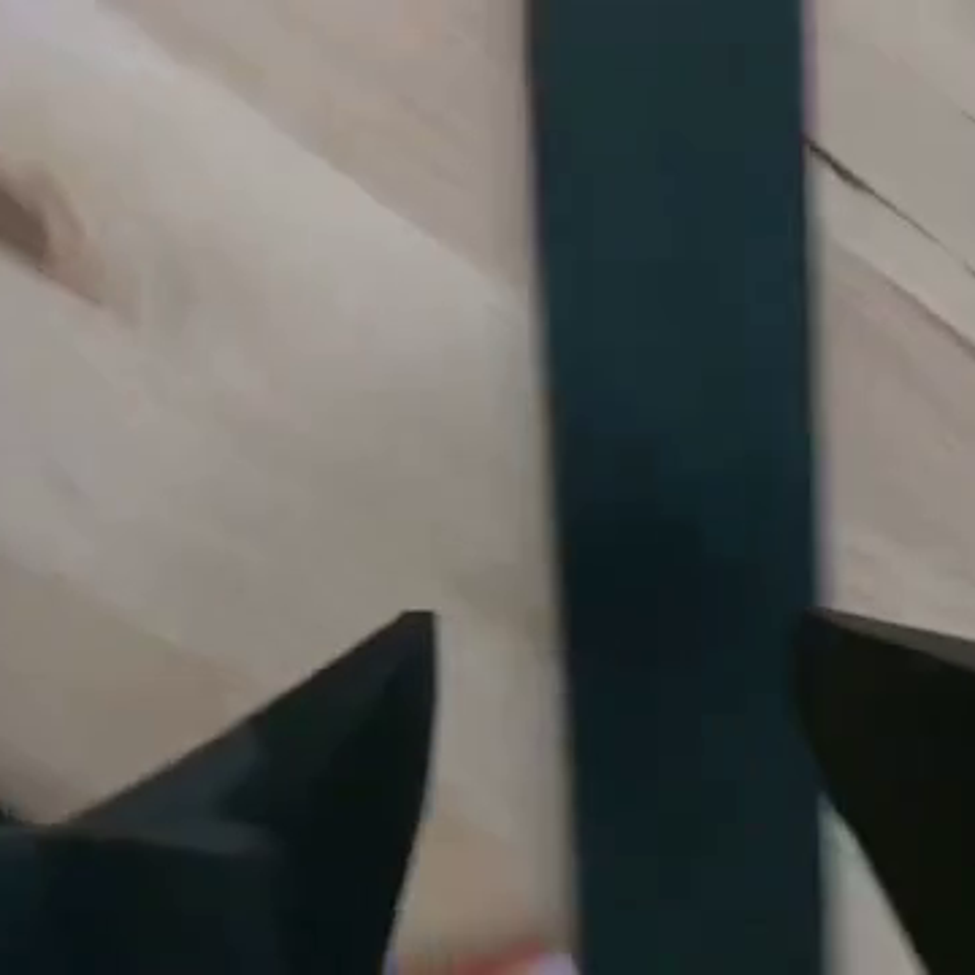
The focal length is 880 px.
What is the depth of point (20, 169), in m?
0.150
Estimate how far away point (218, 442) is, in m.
0.158
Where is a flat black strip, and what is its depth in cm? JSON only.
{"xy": [664, 323], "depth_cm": 16.4}
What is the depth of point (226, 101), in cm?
15.3
